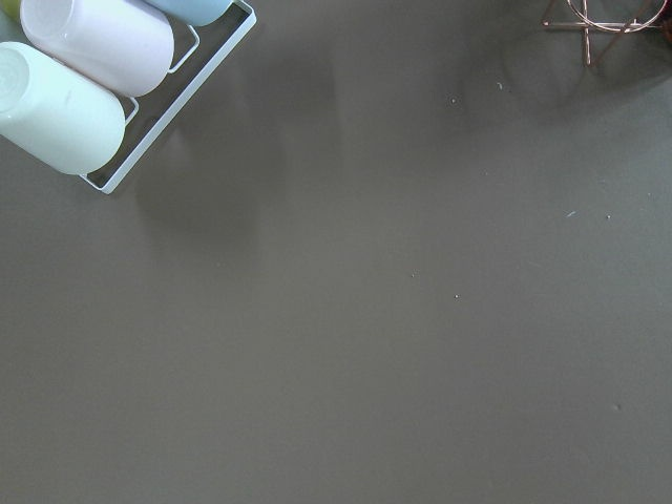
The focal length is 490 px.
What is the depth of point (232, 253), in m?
0.450
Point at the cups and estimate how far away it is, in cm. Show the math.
Location: (63, 105)
Opposite edges: (27, 151), (74, 70)
Span in pixels = sqrt((74 - 27)^2 + (151 - 70)^2) = 94 px
True span ≈ 6.6 cm
Distance = focal length * true span / span in pixels = 490 * 6.6 / 94 = 34.4 cm
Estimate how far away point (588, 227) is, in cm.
43.6
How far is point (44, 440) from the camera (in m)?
0.433
